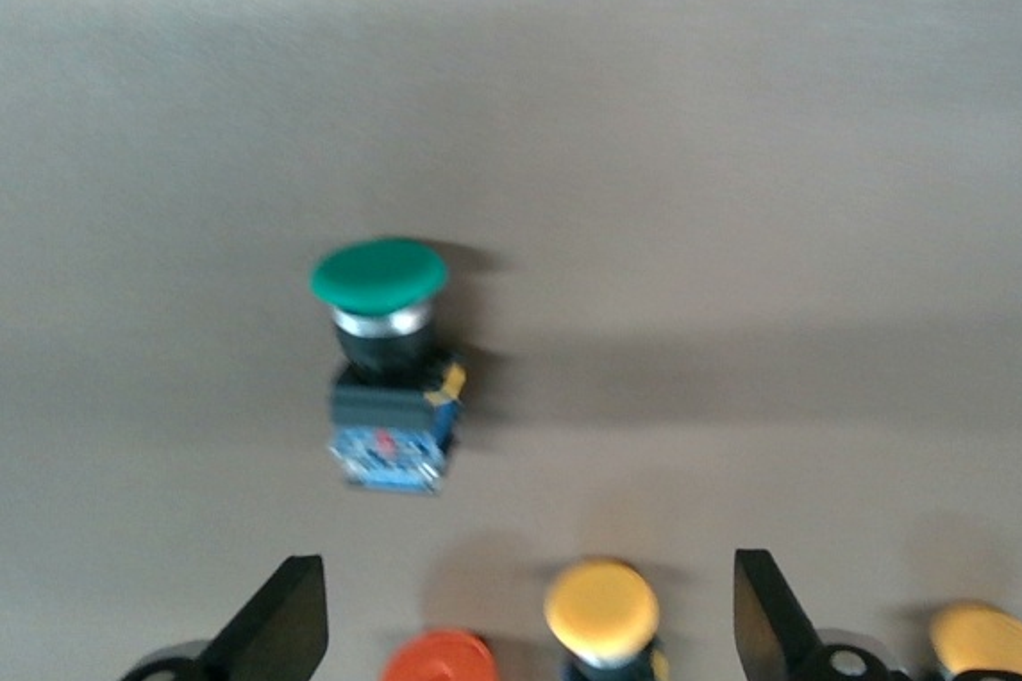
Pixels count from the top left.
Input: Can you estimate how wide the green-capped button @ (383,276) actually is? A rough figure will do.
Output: 4 centimeters
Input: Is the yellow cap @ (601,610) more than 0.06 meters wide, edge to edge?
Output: no
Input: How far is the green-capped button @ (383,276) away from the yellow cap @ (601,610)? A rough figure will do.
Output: 14 centimeters
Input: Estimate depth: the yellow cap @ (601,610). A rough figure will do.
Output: 25 centimeters
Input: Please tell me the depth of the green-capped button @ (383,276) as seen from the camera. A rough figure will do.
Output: 21 centimeters
